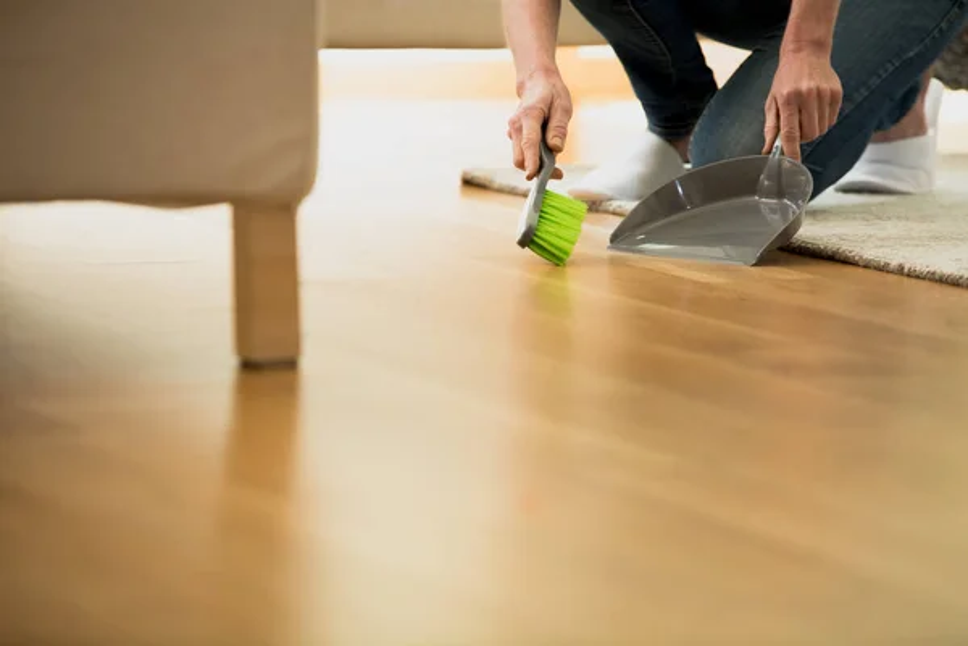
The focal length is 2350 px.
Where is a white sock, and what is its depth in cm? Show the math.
Pixel: (631, 173)
Edge pixels: (571, 196), (678, 154)
Apparent size = sqrt((678 - 571)^2 + (196 - 154)^2) = 115 px
Real size: about 14.6 cm
Distance from the camera = focal length * real size / apparent size = 2350 * 14.6 / 115 = 298.3 cm
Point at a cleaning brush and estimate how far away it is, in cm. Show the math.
Pixel: (550, 217)
Edge pixels: (542, 136), (555, 264)
Apparent size = sqrt((555 - 542)^2 + (264 - 136)^2) = 129 px
Real size: about 13.9 cm
Distance from the camera = focal length * real size / apparent size = 2350 * 13.9 / 129 = 253.2 cm
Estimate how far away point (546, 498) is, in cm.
177.2
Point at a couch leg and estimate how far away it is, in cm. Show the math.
Pixel: (267, 286)
Edge pixels: (263, 205), (270, 365)
Apparent size = sqrt((270 - 263)^2 + (365 - 205)^2) = 160 px
Real size: about 14.1 cm
Distance from the camera = focal length * real size / apparent size = 2350 * 14.1 / 160 = 207.1 cm
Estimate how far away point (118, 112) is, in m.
1.985
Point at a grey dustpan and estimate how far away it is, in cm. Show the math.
Pixel: (720, 213)
Edge pixels: (609, 241), (812, 191)
Apparent size = sqrt((812 - 609)^2 + (241 - 191)^2) = 209 px
Real size: about 23.6 cm
Distance from the camera = focal length * real size / apparent size = 2350 * 23.6 / 209 = 265.4 cm
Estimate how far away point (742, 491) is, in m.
1.787
